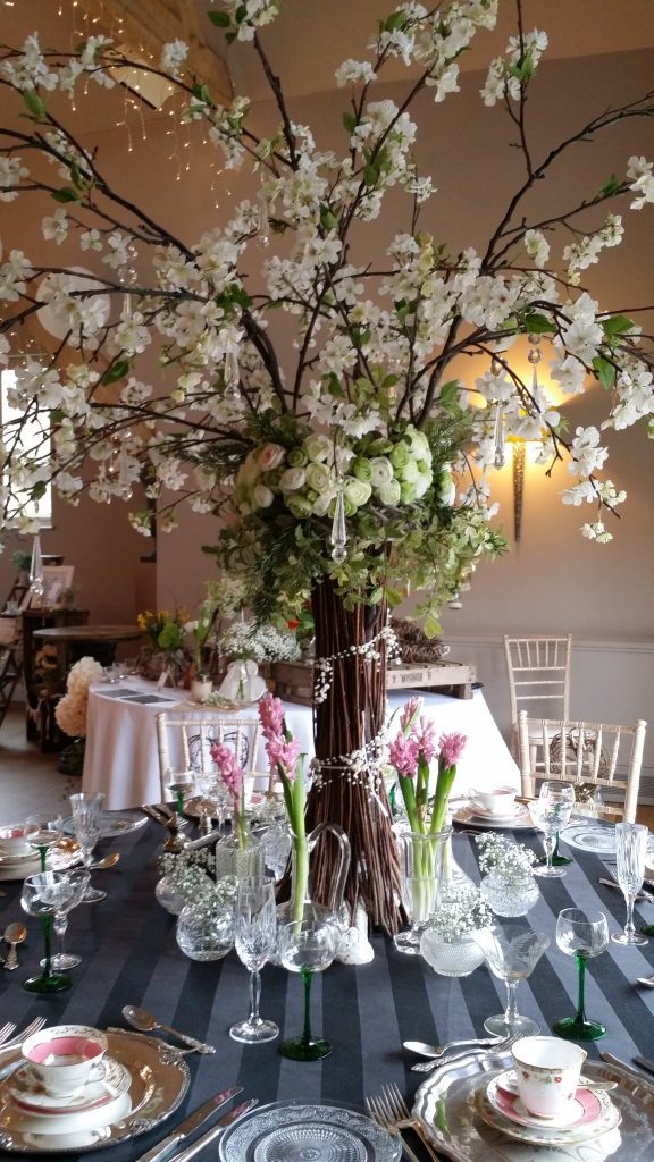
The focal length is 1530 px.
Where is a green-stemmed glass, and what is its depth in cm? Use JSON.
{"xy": [308, 961], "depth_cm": 167.0}
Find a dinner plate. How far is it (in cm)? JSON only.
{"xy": [546, 1128], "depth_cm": 145.7}
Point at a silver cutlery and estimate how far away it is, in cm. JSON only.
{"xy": [462, 1054], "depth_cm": 160.4}
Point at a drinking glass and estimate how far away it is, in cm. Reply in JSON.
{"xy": [254, 951], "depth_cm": 168.5}
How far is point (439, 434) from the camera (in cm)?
186.0
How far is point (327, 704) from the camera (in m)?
1.943
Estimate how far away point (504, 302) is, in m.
1.705
